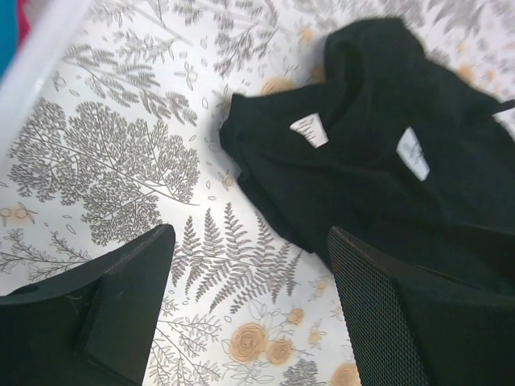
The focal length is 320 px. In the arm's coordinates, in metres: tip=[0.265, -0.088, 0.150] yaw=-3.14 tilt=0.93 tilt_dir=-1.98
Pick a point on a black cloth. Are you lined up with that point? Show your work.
Black cloth: at (352, 184)
Spot straight below the gripper: (176, 209)
Offset right in the picture ≈ 0.171 m
Offset up in the picture ≈ 0.021 m
Picture right, in the arm's axes = (cos(yaw), sin(yaw)) = (cos(-3.14), sin(-3.14)) = (-1.000, -0.002)
Picture up, in the arm's axes = (-sin(yaw), cos(yaw)) = (0.002, -1.000)
Move = offset right * picture right + offset up * picture up = 0.171 * (-1.000, -0.002) + 0.021 * (0.002, -1.000) = (-0.171, -0.021) m
Goal = tip + move = (0.265, -0.088) + (-0.171, -0.021) = (0.094, -0.109) m
Length of the move = sqrt((-0.171)^2 + (-0.021)^2) = 0.172 m
Lined up (within 0.02 m)? 0.172 >= 0.02, so no
